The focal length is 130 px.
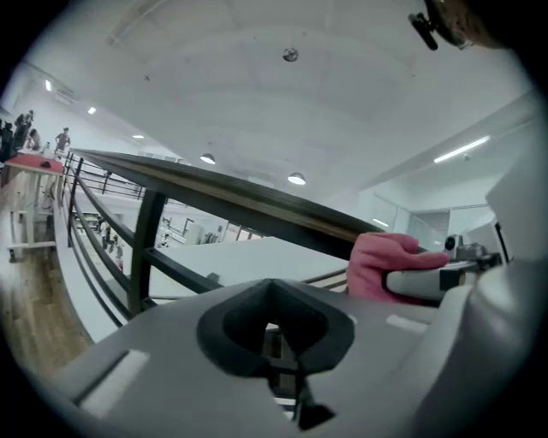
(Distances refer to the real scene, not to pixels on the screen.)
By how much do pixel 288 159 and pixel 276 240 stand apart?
12.102ft

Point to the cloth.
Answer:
[378,266]

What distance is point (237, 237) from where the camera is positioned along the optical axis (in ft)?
23.80

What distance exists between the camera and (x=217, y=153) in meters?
4.75

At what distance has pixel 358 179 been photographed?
2.13 meters

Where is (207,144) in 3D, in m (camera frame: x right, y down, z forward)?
(-2.384, -2.797, 4.151)

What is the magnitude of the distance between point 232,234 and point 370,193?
22.173 ft

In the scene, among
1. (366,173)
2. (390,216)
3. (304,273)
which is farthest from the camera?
(390,216)

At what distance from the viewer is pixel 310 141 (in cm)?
318.2

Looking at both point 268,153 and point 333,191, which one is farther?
point 268,153

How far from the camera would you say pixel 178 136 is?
11.381ft

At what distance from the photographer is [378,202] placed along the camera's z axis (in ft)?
8.11

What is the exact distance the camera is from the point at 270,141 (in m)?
3.71

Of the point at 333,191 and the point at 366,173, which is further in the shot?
the point at 333,191

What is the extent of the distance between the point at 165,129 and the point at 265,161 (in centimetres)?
363.8

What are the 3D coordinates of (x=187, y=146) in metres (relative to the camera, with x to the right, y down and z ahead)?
(-3.387, -2.901, 4.250)

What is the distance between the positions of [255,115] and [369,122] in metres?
2.67

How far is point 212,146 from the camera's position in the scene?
4.30 meters
